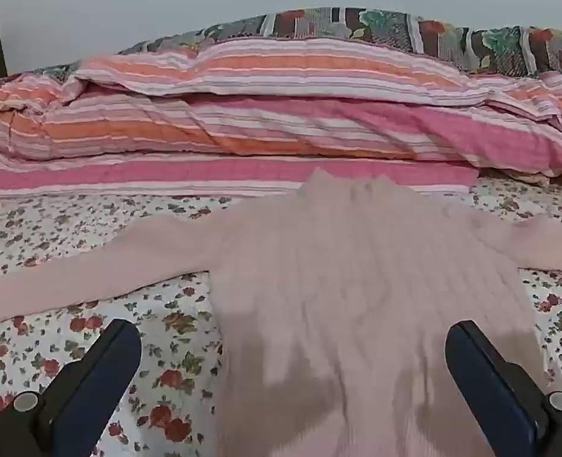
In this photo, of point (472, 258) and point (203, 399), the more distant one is point (472, 258).
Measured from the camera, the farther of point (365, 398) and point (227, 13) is point (227, 13).
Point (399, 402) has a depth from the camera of 312 mm.
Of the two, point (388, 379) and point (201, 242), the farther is point (201, 242).
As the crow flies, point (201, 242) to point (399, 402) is 329 mm.
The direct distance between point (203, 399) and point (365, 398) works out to 155 mm.
